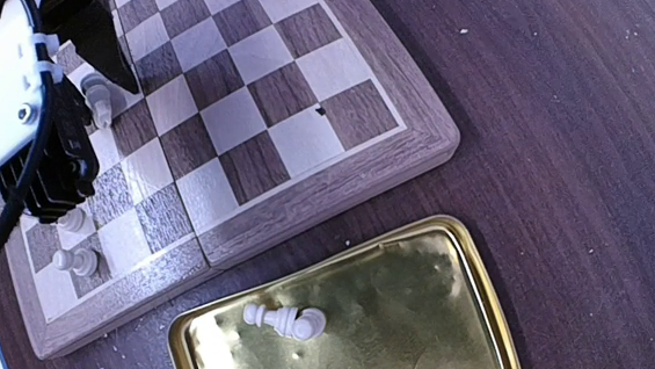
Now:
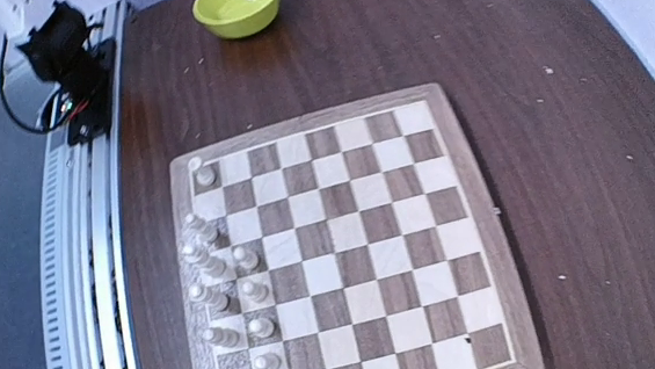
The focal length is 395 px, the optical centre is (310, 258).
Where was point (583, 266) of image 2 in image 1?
[492, 17]
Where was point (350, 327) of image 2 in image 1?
[156, 141]
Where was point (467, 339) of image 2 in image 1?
[320, 110]
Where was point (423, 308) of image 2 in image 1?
[248, 86]
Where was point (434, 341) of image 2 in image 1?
[270, 125]
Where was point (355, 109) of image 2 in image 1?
out of view
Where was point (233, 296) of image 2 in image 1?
hidden
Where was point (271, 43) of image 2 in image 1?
out of view
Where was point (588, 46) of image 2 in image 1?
out of view
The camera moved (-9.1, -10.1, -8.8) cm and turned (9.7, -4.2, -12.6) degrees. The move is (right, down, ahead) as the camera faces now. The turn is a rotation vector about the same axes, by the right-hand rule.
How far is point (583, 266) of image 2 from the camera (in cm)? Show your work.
Same point in image 1: (492, 17)
Lens distortion: too large to triangulate
Depth by eye ≈ 31.1 cm
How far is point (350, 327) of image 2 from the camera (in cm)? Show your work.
Same point in image 1: (156, 141)
Lens distortion: too large to triangulate
Depth by eye ≈ 30.9 cm
